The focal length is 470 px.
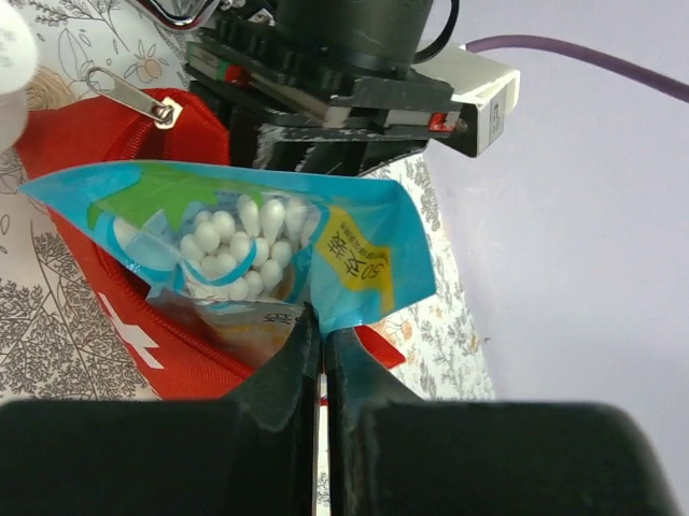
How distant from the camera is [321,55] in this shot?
0.16 metres

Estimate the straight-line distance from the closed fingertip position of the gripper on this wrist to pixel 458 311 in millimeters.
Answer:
425

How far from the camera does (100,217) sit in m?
0.12

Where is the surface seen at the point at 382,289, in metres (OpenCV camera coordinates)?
(0.009, 0.008, 0.116)

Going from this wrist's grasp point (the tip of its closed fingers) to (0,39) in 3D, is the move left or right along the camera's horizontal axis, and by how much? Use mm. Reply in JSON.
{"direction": "left", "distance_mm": 83}

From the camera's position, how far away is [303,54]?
154mm

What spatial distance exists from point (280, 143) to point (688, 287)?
44.8cm

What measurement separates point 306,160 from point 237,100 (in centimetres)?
3.5

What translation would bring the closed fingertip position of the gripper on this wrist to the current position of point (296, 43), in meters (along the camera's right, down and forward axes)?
(-0.010, -0.096, 0.014)

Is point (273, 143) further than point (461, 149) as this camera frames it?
No

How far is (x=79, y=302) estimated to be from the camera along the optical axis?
0.712 ft

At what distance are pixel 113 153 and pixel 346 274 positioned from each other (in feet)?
0.33

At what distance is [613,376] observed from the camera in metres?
0.53

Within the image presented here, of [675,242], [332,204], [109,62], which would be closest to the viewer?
[332,204]

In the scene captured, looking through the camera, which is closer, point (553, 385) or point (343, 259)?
point (343, 259)

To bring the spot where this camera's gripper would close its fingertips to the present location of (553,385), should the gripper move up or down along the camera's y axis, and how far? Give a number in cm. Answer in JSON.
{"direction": "down", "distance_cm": 13.6}

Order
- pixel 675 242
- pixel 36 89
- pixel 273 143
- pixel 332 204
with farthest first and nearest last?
pixel 675 242 > pixel 36 89 > pixel 273 143 > pixel 332 204

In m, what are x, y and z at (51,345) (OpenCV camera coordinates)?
(-0.134, 0.040, 0.205)

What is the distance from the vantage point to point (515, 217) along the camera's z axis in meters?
0.51

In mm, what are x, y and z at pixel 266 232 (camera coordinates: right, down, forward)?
(-19, -6, 115)

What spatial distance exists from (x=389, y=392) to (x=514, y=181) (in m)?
0.46

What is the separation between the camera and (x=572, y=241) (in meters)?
0.49

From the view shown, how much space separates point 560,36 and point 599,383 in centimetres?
37.6

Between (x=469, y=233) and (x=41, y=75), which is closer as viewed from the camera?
(x=41, y=75)

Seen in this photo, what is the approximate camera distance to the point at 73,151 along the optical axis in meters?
0.17

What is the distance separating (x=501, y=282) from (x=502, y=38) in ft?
0.86

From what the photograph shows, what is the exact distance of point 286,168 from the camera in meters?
0.18
